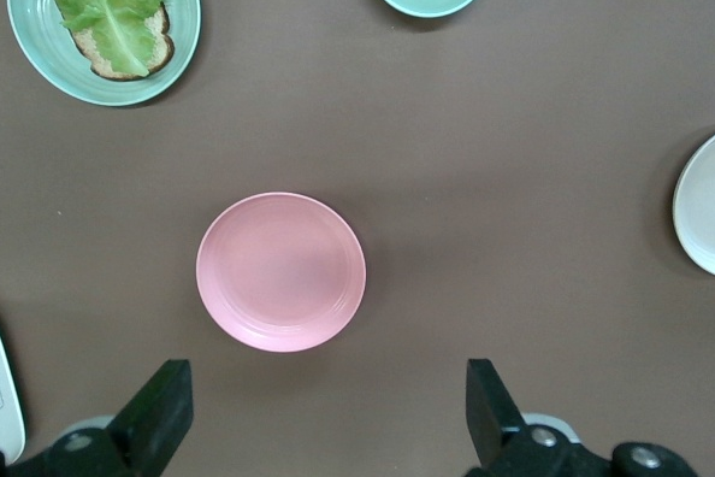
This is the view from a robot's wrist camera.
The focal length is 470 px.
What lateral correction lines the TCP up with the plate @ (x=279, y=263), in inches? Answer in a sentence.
The off-center distance of the plate @ (x=279, y=263) from the gripper centerline is 3 in left.
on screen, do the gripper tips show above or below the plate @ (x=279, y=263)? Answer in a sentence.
The gripper tips appear below the plate @ (x=279, y=263) in the picture.
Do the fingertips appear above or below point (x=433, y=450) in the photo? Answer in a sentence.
In the photo, the fingertips are above point (x=433, y=450).
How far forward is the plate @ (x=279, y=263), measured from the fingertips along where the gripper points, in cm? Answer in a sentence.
To be level with the plate @ (x=279, y=263), the gripper must still advance 40 cm.
